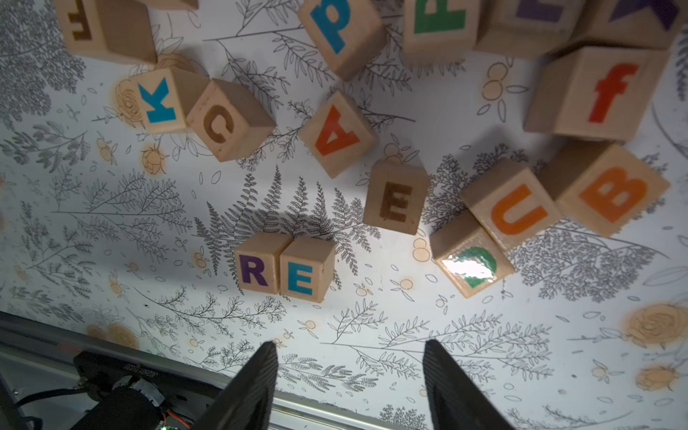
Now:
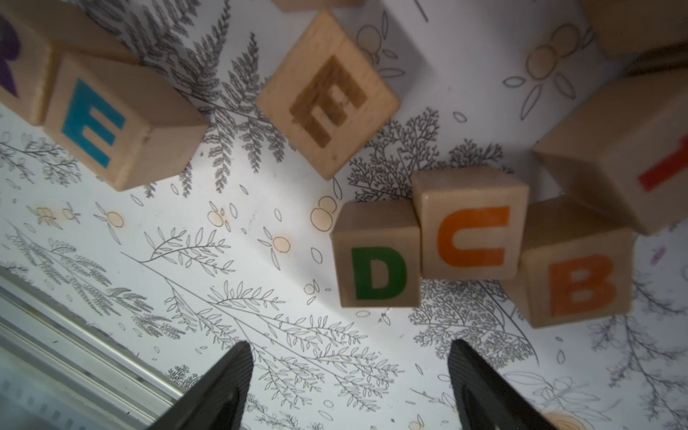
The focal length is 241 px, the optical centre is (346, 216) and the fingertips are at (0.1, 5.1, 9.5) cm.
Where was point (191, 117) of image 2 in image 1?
[329, 245]
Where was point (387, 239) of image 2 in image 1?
[468, 243]
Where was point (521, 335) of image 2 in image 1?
[629, 244]
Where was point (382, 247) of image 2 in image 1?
[468, 249]
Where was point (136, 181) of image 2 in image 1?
[323, 294]
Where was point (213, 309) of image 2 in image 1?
[387, 351]
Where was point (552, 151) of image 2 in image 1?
[534, 131]
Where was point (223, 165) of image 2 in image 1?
[351, 259]
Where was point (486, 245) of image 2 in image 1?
[527, 211]
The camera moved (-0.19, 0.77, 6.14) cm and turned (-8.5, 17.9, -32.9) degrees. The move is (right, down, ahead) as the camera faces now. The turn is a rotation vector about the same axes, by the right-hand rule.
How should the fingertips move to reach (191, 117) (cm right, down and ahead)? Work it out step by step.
Match in image 1: (329, 245)
Lens distortion: small, but non-square pixels can throw off triangulation
Depth ≈ 9.5 cm
Right of the camera ≈ -6.1 cm
Down from the camera ≈ -3.6 cm
Offset = (right, down, depth) - fingertips = (-6.1, -3.6, 9.5) - (0.1, 5.1, 9.5) = (-6.2, -8.7, 0.0) cm
Would closing now pinch that exact spot? no
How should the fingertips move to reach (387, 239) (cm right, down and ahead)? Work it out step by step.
Match in image 1: (468, 243)
Lens distortion: small
Corrected for the turn = (468, 243) rotated by (8.5, -17.9, 32.9) degrees = (366, 243)
Shift in x = 366 - 387 = -21 px
Pixels from centre = 366 - 346 = 20 px
Depth = (focal length × move right - pixels from centre × move ahead) / shift = (241 × (-0.19) - 20 × 6.14) / (-21) = (-45.79 - 122.8) / (-21) = -168.59 / (-21) = 8.0 cm
Right of the camera = (x - centre x) × depth / focal length = (387 - 346) × 8.0 / 241 = 1.4 cm
Down from the camera = (y - centre y) × depth / focal length = (239 - 216) × 8.0 / 241 = 0.8 cm
Offset = (right, down, depth) - fingertips = (1.4, 0.8, 8.0) - (0.1, 5.1, 9.5) = (1.3, -4.3, -1.5) cm
Would closing now pinch that exact spot? no
